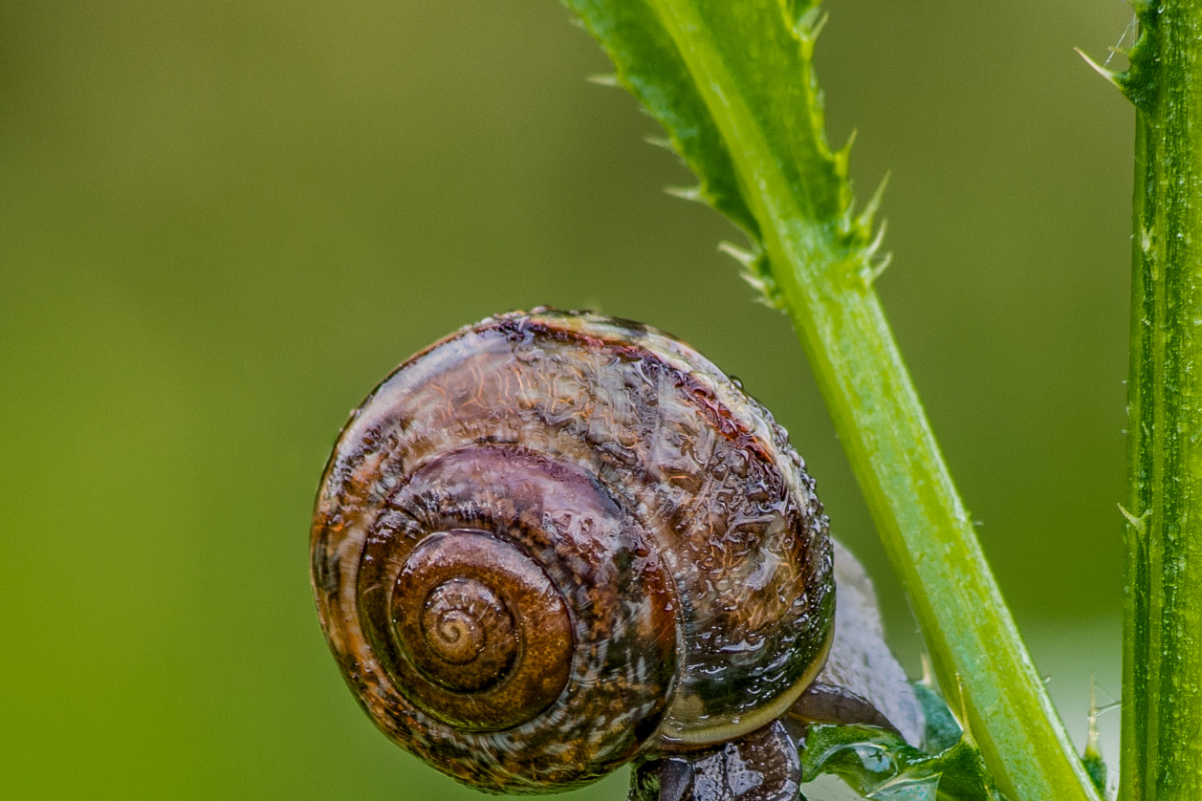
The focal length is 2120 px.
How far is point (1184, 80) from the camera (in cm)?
5.5
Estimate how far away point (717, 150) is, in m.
0.066
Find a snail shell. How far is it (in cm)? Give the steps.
Pixel: (595, 588)
Edge pixels: (371, 400), (917, 740)
Apparent span = √((917 - 371)² + (740 - 400)²) = 643 px
True span ≈ 2.3 cm
Distance = focal length · true span / apparent span = 2120 · 2.3 / 643 = 7.6 cm
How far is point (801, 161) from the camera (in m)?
0.064
